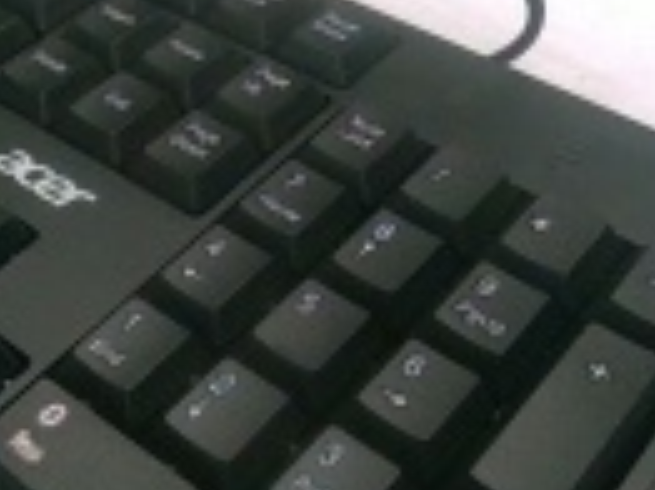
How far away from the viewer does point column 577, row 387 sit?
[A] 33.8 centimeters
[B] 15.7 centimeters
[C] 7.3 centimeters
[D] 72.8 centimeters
B
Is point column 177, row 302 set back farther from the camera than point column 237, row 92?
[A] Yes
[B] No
B
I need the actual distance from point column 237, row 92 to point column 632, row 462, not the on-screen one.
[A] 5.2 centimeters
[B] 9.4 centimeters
B
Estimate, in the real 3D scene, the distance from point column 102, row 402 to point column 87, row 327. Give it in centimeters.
1.4 centimeters
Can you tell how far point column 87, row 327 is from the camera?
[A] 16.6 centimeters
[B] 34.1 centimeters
A
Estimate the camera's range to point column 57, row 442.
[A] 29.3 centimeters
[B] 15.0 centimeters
B
